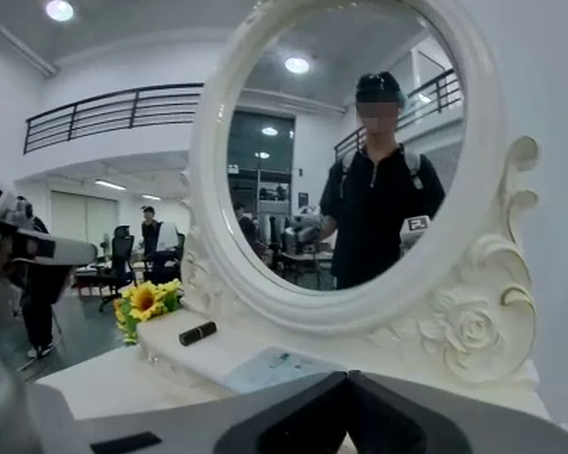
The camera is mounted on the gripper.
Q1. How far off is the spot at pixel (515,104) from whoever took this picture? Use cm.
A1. 13.9 centimetres

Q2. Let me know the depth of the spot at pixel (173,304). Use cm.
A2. 53.5 centimetres

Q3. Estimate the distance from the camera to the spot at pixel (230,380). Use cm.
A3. 25.0 centimetres

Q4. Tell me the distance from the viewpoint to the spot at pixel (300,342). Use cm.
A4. 30.8 centimetres

